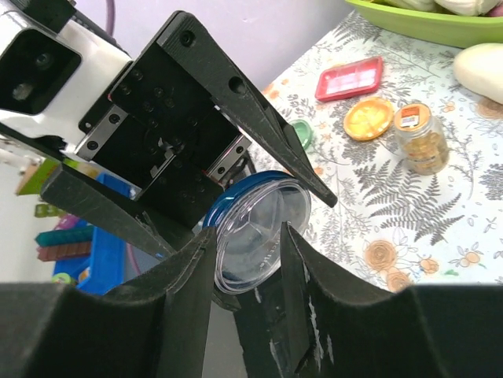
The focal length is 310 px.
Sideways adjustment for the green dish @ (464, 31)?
right by 27.0 cm
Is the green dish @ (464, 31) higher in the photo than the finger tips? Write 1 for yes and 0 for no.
1
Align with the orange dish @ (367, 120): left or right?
right
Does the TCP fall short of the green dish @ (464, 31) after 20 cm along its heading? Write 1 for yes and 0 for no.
1
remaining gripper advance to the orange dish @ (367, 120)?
31.3 cm
